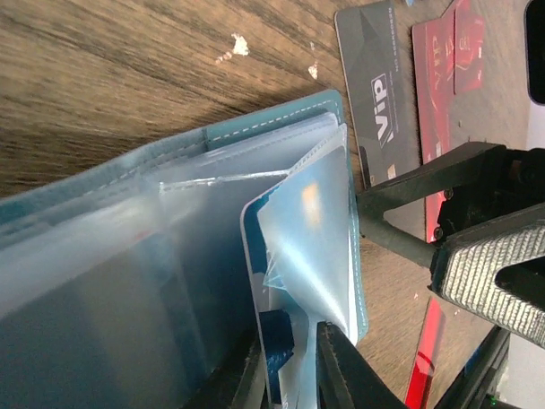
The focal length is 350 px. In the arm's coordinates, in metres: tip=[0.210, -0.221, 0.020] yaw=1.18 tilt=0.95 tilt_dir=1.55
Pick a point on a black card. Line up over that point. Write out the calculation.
Black card: pixel (365, 27)
Going straight down, the gripper lands at: (292, 346)
Offset right in the picture ≈ 0.065 m
Offset up in the picture ≈ 0.104 m
Picture right, in the arm's axes = (cos(yaw), sin(yaw)) = (cos(1.18), sin(1.18)) = (0.381, 0.925)
Picture up, in the arm's axes = (-sin(yaw), cos(yaw)) = (-0.925, 0.381)
Move = offset right × picture right + offset up × picture up = 0.065 × (0.381, 0.925) + 0.104 × (-0.925, 0.381) = (-0.071, 0.100) m
Target = tip + move = (0.210, -0.221) + (-0.071, 0.100) = (0.139, -0.121) m
Length of the move = √((-0.071)² + 0.100²) = 0.123 m
Lined up before the move (within 0.02 m)? 0.123 ≥ 0.02, so no
